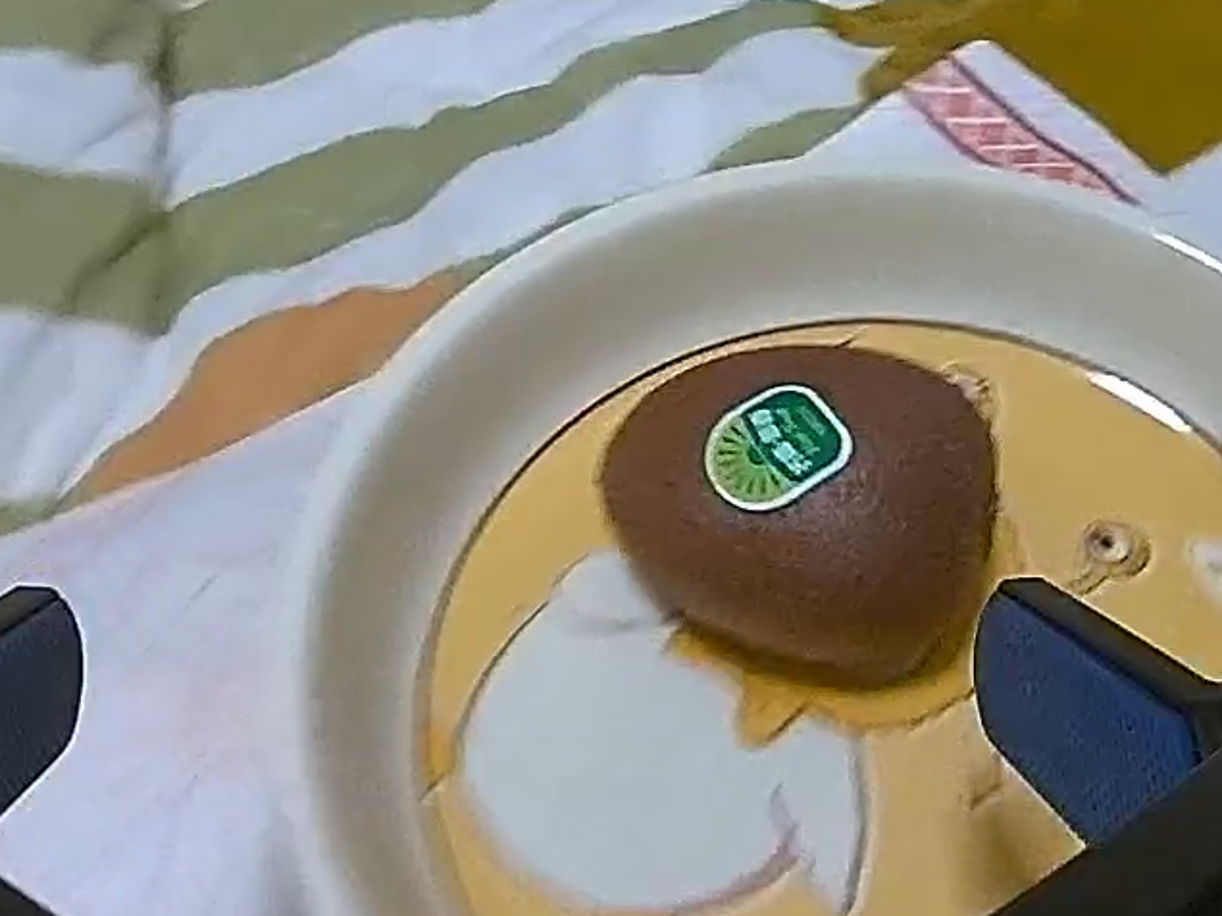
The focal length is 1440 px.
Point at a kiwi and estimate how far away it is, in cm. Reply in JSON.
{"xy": [799, 499], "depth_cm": 20.4}
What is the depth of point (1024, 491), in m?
0.25
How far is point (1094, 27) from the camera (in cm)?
49.3
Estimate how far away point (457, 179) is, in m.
0.56
